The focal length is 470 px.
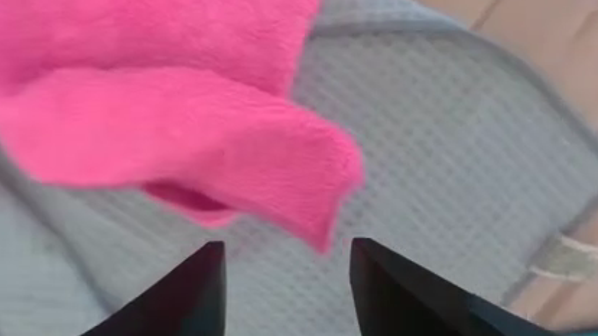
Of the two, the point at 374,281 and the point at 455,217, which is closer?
the point at 374,281

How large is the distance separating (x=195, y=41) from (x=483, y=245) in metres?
0.183

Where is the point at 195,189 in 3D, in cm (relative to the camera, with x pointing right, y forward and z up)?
(-4.8, 21.3, -1.0)

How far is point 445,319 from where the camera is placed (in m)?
0.069

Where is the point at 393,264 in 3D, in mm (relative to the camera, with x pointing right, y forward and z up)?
(18, 92, -19)

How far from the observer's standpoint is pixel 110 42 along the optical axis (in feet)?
0.657

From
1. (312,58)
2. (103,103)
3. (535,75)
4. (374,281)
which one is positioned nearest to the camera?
(374,281)

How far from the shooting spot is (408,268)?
0.090m

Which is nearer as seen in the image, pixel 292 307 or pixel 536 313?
pixel 292 307

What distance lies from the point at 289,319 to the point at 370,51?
144 mm

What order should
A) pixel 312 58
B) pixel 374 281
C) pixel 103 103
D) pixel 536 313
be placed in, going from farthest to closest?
1. pixel 536 313
2. pixel 312 58
3. pixel 103 103
4. pixel 374 281

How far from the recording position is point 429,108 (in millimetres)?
237

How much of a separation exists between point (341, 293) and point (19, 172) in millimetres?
176

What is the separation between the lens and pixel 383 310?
0.088 meters

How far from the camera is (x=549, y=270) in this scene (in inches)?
10.71

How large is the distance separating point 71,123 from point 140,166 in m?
0.033

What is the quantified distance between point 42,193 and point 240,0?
133 millimetres

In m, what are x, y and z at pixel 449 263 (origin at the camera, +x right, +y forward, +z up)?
(0.080, 0.261, -0.051)

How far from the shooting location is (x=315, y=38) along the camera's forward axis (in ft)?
0.720

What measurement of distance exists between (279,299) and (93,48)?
0.512ft

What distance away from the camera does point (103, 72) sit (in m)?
0.189

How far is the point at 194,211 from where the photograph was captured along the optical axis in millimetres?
220

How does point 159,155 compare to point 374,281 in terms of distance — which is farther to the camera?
point 159,155
